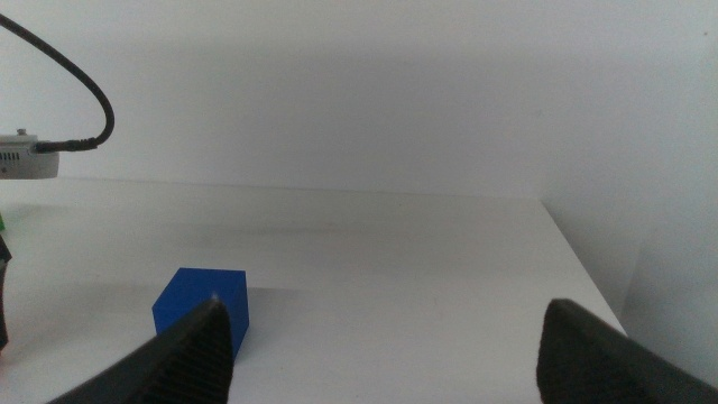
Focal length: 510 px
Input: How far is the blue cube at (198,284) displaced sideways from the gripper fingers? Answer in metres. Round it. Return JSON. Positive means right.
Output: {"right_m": -0.12}
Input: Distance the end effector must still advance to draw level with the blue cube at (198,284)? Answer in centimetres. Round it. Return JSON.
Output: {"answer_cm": 23}
